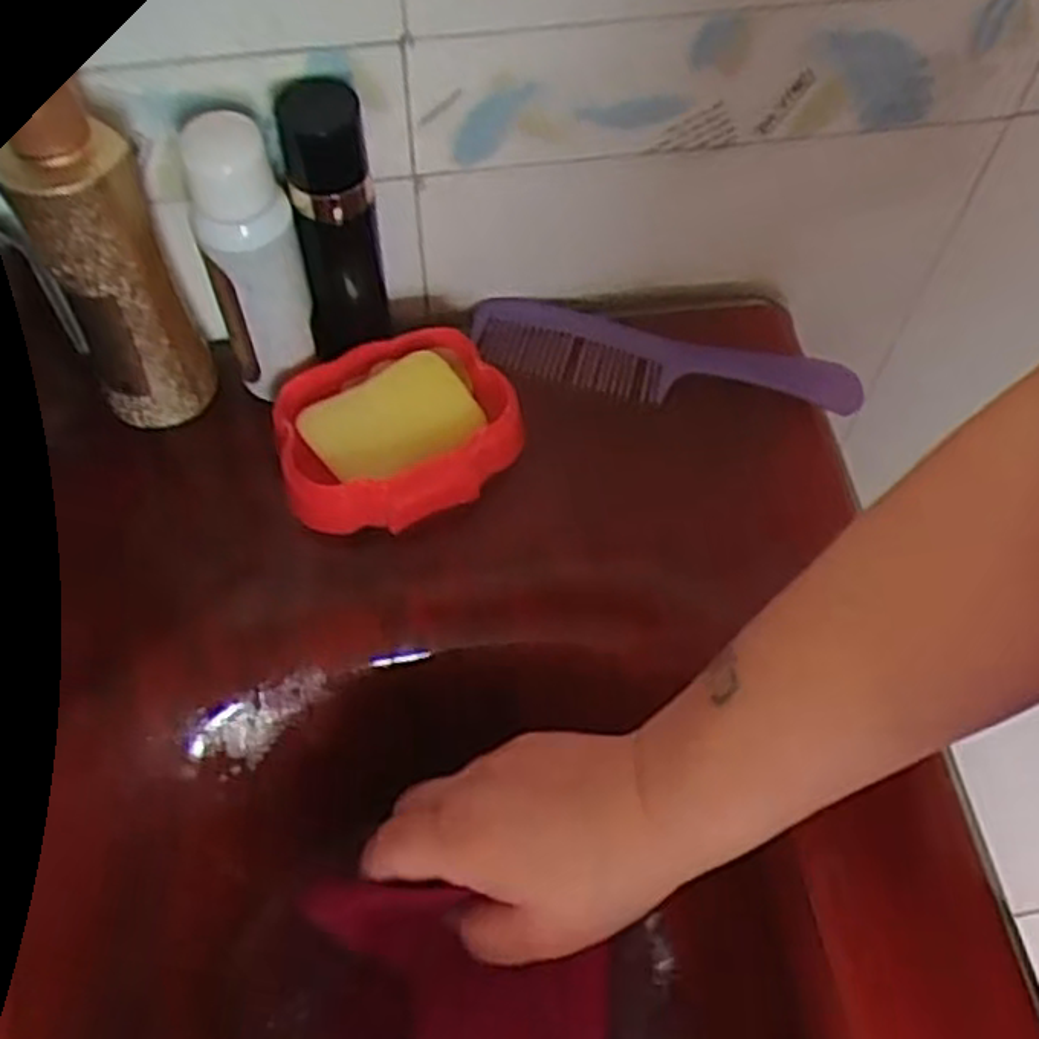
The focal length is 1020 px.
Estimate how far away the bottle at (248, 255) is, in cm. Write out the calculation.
Opposite edges: (204, 111), (294, 370)
Real span ≈ 12.5 cm
Span in pixels = √((294 − 204)² + (370 − 111)²) = 274 px
Depth = focal length × real span ÷ span in pixels = 1020 × 12.5 ÷ 274 = 46.5 cm
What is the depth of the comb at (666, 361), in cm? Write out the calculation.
Opposite edges: (470, 328), (860, 408)
Real span ≈ 21.5 cm
Span in pixels = √((860 − 470)² + (408 − 328)²) = 398 px
Depth = focal length × real span ÷ span in pixels = 1020 × 21.5 ÷ 398 = 55.1 cm
